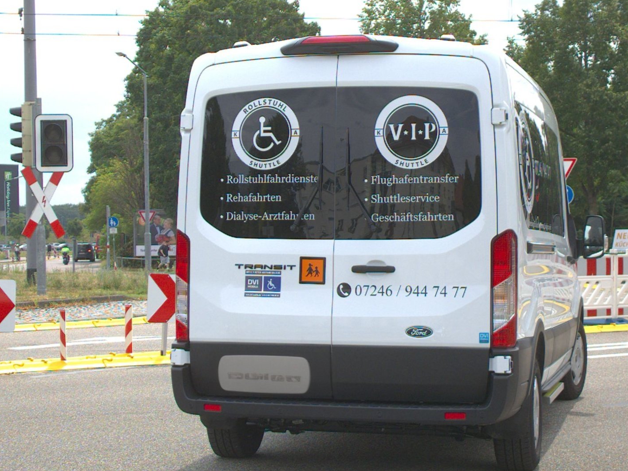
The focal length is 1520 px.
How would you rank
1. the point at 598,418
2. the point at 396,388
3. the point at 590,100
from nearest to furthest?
the point at 396,388 → the point at 598,418 → the point at 590,100

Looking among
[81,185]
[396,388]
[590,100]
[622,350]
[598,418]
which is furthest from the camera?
[590,100]

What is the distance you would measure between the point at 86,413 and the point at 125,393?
4.21 ft

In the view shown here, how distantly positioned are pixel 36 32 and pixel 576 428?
75.9 feet

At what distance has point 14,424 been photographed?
35.6 ft

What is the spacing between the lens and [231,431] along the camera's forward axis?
877 cm

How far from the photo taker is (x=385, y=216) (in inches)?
316

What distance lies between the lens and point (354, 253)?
8.01 m

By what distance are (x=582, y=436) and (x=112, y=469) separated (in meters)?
3.40

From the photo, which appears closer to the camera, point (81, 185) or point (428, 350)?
point (428, 350)

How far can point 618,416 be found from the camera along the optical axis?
11631 mm

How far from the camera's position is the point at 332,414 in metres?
7.99

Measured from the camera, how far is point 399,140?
807 centimetres

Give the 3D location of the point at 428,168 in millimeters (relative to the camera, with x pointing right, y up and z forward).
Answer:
(602, 351, 8001)

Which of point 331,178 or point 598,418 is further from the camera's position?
point 598,418

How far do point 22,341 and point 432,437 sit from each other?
976 centimetres

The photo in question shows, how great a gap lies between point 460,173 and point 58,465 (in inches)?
121

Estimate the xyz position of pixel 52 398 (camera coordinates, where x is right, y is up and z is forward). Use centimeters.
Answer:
(-215, -133, 1246)

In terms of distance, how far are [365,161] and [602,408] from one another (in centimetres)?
493

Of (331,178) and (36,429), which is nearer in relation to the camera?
(331,178)

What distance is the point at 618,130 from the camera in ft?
185

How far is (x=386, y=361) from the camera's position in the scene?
26.1 feet

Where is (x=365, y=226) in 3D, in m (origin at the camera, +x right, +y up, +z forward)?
(0.27, 0.05, 8.07)
